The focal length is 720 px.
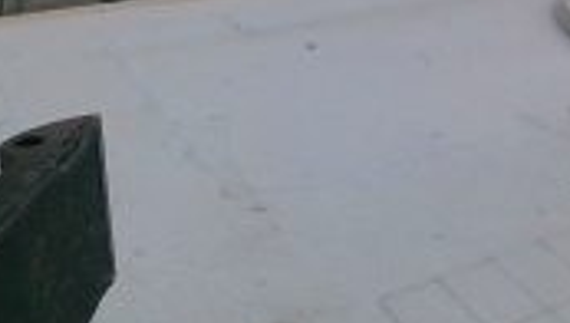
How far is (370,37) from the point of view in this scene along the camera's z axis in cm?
36.2

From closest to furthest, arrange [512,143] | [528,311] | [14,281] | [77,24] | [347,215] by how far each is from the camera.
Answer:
[14,281], [528,311], [347,215], [512,143], [77,24]

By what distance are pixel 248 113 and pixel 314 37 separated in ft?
0.301

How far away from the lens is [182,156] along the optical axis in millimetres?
256

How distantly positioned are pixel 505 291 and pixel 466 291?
0.43 inches

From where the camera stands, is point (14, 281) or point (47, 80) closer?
point (14, 281)

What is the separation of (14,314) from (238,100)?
0.227 meters

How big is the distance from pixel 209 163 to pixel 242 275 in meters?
0.062

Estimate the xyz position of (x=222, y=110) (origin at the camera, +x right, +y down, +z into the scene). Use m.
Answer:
(-0.025, -0.021, 0.288)

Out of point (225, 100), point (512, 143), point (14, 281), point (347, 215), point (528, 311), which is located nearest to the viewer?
point (14, 281)

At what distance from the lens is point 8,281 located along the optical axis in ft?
0.235

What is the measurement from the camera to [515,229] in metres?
0.220

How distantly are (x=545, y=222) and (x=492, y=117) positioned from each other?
0.241 ft

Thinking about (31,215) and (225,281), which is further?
(225,281)

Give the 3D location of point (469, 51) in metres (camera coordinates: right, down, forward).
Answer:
(0.092, -0.055, 0.349)

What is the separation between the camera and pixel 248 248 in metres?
0.210

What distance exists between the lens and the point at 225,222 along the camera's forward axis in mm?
222

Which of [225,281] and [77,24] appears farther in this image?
[77,24]

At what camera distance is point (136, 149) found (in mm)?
259

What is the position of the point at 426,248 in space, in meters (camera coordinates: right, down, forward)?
(0.042, 0.026, 0.211)

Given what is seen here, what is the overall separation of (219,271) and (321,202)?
4.7 cm

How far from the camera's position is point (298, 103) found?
0.967 feet

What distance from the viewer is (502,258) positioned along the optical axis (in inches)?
8.16
